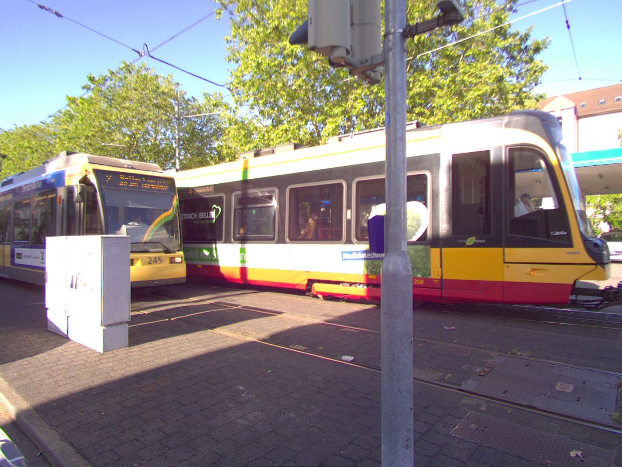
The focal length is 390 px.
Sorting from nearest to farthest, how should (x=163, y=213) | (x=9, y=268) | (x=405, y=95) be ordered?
(x=405, y=95), (x=163, y=213), (x=9, y=268)

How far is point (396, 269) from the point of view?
715 centimetres

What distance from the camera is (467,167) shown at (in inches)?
258

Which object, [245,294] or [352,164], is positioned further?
[245,294]

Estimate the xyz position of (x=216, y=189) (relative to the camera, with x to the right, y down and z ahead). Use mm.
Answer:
(-2500, -1139, 10159)

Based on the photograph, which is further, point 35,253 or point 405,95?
point 35,253

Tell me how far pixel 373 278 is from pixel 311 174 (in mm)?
2491

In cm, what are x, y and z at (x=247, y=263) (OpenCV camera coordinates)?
(-155, 71, 932)

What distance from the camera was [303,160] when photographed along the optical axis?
333 inches

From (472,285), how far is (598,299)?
1.62 meters

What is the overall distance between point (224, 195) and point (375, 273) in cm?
453

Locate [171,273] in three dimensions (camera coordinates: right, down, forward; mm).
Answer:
(-3319, 914, 9057)

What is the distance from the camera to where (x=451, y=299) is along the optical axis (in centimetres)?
664

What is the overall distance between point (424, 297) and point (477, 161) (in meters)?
2.37

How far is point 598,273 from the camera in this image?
18.5ft

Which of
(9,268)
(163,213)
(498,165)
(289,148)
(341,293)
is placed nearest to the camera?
(498,165)

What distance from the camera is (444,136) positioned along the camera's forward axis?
6.75 metres

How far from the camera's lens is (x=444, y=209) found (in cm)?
666

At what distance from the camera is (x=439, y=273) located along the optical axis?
6699 mm

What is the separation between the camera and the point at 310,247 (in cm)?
824

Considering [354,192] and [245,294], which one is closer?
[245,294]

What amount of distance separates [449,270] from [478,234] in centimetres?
72

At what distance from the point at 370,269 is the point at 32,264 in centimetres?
841
